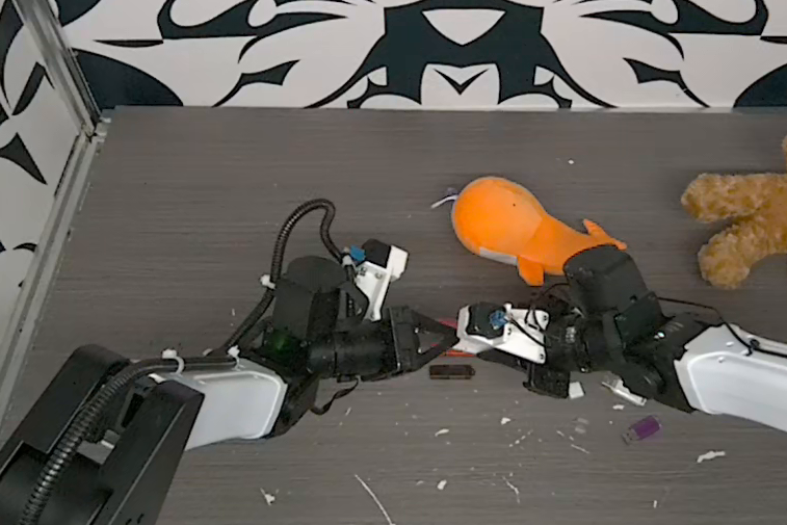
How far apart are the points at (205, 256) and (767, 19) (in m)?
0.874
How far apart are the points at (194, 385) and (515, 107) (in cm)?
81.2
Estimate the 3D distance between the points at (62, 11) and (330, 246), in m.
0.589
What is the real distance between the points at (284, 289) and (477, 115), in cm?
58.6
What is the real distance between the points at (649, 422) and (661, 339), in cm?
27.6
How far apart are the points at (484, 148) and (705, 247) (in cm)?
37.8
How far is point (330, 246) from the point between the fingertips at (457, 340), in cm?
17.7
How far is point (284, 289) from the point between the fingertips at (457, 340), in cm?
23.6
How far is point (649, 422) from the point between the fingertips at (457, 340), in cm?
24.9
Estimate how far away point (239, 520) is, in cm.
85.9
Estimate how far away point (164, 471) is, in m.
0.484
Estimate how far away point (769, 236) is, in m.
1.024
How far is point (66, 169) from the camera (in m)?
1.219
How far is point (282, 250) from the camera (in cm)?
72.9
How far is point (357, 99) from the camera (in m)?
1.252
